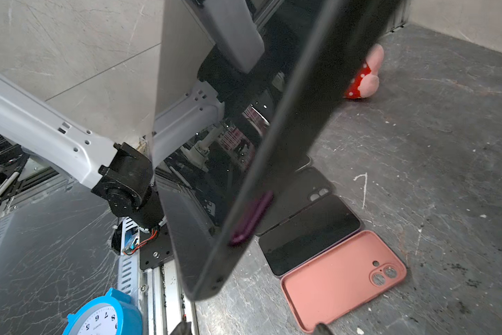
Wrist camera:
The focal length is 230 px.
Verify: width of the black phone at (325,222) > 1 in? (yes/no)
yes

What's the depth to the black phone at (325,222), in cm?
36.1 cm

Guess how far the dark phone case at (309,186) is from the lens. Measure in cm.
41.0 cm

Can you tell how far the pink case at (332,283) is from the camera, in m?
0.312 m

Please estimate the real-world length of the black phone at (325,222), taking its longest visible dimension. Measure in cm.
14.7 cm

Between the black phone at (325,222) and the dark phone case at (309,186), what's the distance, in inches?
2.9 in

